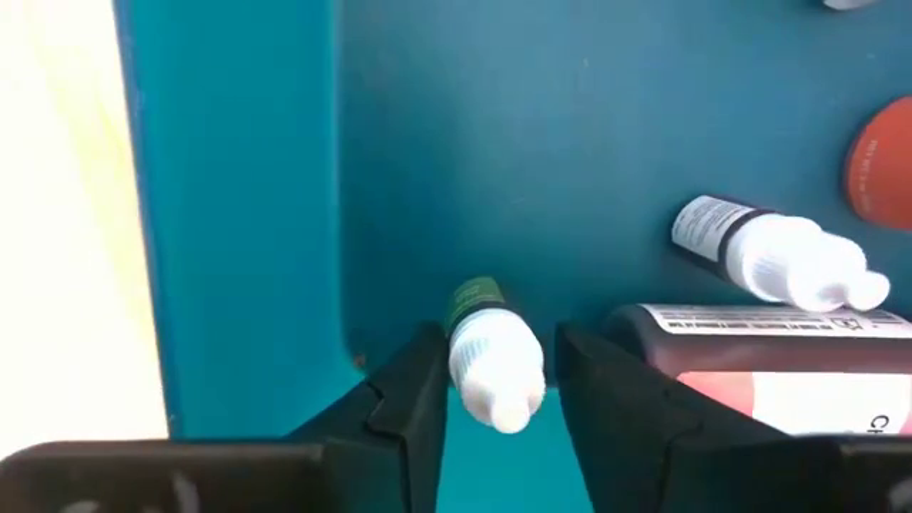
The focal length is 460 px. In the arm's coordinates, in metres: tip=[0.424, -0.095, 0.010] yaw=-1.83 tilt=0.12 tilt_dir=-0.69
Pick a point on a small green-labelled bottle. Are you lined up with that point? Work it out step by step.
Small green-labelled bottle: at (490, 355)
Where the gripper would land: (501, 337)
Offset right in the picture: about -0.005 m
Offset up in the picture: about 0.008 m (as if seen from straight overhead; perspective puts the point's pixel below the landing spot)
Picture right, in the arm's axes = (cos(yaw), sin(yaw)) = (cos(-1.83), sin(-1.83)) = (-0.256, -0.967)
Picture up, in the arm's axes = (-sin(yaw), cos(yaw)) = (0.967, -0.256)
Move = offset right * picture right + offset up * picture up = -0.005 * (-0.256, -0.967) + 0.008 * (0.967, -0.256) = (0.009, 0.003) m
New position = tip + move = (0.424, -0.095) + (0.009, 0.003) = (0.433, -0.092) m
Length of the move = sqrt(0.009^2 + 0.003^2) = 0.009 m
Lined up (within 0.02 m)? 0.009 < 0.02, so yes
